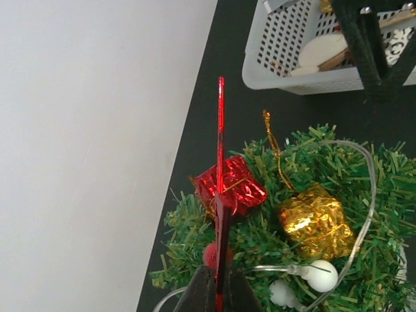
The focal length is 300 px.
the gold foil box at 316,219 grasp width (inches)	1.2
depth reading for the red foil box at 234,185 (inches)	6.9
